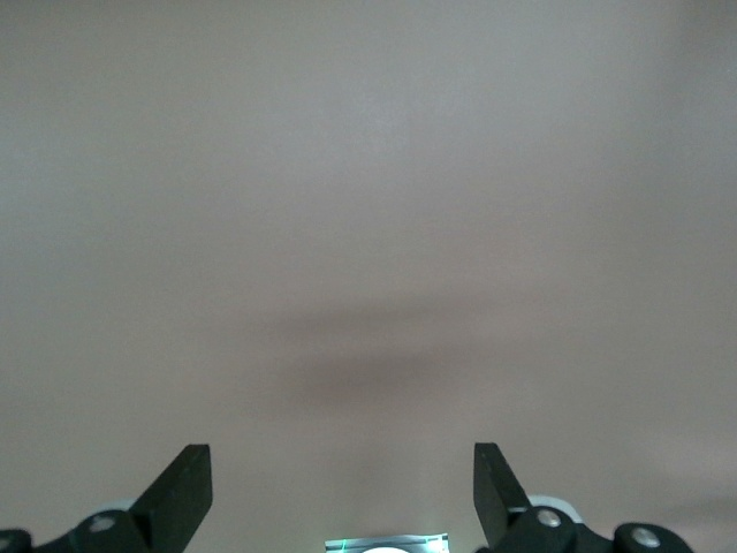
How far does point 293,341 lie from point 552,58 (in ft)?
1.679

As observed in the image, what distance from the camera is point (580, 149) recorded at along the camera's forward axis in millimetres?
585

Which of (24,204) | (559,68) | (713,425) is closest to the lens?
(559,68)

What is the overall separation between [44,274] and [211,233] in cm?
25.3

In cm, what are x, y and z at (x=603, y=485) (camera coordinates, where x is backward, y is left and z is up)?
(-67.8, -35.5, -31.3)

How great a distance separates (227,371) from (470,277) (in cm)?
37.7

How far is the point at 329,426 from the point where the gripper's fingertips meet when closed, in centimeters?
53.0

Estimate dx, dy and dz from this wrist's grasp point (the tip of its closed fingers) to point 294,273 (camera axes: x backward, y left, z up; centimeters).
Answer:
(-46.1, 9.8, 7.3)

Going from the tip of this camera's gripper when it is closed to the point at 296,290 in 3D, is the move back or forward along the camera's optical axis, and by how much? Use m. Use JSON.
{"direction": "forward", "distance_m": 0.465}

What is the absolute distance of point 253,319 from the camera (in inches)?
25.15

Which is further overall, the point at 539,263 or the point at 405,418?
the point at 405,418

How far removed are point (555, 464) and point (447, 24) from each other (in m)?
0.639

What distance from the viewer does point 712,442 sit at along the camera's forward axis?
2.167 ft

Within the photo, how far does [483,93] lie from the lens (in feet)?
1.885

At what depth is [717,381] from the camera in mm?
642

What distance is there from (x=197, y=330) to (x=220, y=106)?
31.1 centimetres

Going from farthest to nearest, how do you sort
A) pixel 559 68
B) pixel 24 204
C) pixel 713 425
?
pixel 713 425 → pixel 24 204 → pixel 559 68

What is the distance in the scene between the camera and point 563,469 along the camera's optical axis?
2.211 ft

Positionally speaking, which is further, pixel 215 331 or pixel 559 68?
pixel 215 331

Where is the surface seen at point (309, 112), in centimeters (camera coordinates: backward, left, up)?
(-58.3, 8.2, 22.2)

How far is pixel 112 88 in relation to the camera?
58.2 centimetres

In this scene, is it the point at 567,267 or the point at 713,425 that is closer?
the point at 567,267

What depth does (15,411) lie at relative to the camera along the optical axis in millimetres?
675

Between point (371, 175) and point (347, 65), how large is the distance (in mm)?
143

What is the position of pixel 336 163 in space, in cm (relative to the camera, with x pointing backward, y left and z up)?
(-59.5, 4.7, 15.8)

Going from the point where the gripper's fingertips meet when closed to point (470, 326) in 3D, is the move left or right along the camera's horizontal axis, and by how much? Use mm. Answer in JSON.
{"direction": "right", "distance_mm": 150}

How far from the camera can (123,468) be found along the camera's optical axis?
68.9 centimetres
